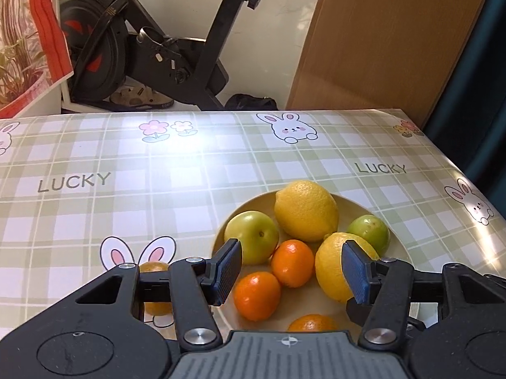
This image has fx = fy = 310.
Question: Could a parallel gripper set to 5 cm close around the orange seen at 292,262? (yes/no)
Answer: yes

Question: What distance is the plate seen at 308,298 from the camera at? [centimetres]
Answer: Depth: 25.2 cm.

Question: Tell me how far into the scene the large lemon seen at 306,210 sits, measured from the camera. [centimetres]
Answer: About 26.8 cm from the camera.

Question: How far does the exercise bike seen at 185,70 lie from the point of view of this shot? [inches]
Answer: Roughly 37.3 in.

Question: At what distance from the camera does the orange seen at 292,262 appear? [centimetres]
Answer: Looks like 24.0 cm.

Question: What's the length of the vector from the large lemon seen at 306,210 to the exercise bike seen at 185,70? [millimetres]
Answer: It comes to 859 mm.

